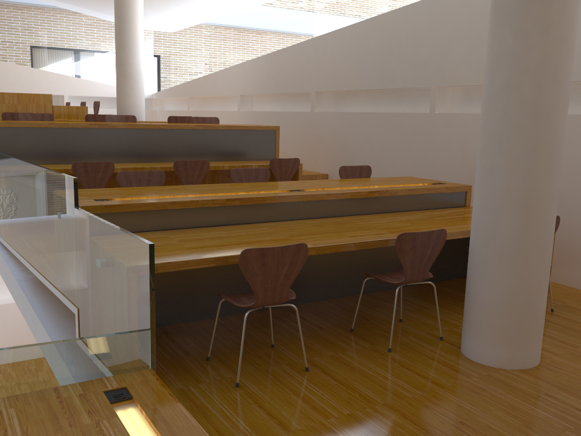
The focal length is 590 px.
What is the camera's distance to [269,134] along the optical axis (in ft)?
23.4

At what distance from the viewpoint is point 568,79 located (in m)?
2.99

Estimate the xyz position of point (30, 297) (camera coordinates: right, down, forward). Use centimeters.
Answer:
(-197, 60, 443)

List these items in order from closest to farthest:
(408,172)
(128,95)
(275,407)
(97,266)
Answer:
1. (275,407)
2. (97,266)
3. (408,172)
4. (128,95)

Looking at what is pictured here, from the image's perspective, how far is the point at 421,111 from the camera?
255 inches

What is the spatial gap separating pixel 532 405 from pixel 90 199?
270 cm

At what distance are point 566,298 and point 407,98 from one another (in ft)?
9.78

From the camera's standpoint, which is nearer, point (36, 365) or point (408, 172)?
point (36, 365)

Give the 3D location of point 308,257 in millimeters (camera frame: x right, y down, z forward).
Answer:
(129, 280, 4169)

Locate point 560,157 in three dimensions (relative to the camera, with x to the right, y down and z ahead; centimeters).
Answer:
(138, -31, 307)

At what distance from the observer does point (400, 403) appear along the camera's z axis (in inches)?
109

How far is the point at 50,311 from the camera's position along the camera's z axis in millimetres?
4252

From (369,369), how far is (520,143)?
1.40m

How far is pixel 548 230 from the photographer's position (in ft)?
10.2

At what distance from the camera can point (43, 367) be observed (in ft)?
7.63

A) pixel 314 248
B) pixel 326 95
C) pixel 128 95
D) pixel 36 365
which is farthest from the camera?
pixel 128 95

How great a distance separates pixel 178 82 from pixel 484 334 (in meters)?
10.2

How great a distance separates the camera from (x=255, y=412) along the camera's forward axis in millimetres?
2635

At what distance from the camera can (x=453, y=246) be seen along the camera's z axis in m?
4.92

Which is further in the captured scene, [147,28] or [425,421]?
[147,28]

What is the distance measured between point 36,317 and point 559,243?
4.13 metres

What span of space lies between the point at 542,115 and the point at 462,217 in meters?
1.53

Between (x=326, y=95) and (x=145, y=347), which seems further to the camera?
(x=326, y=95)
